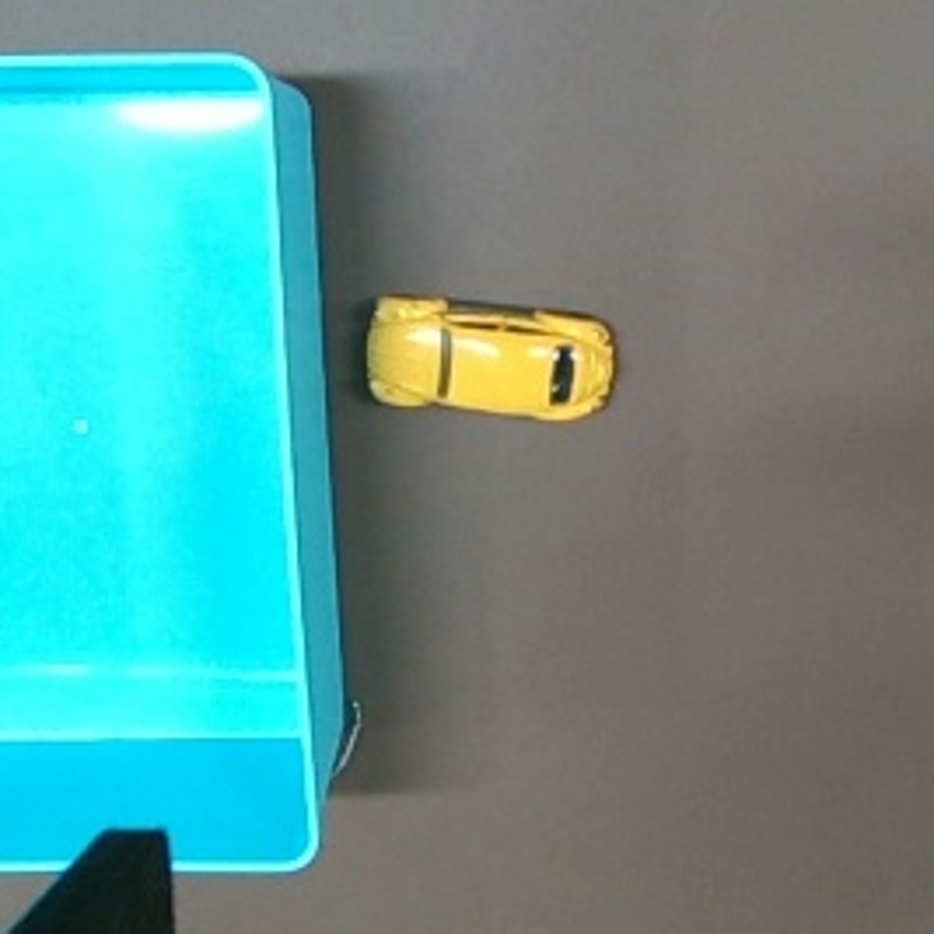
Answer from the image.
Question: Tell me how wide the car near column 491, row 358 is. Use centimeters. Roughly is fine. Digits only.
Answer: 4

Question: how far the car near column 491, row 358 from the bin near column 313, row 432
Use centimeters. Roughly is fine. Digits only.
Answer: 8

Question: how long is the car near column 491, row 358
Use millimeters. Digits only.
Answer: 110

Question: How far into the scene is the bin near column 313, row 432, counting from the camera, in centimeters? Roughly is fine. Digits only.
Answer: 57

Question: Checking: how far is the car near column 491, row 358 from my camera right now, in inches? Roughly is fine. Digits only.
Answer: 23

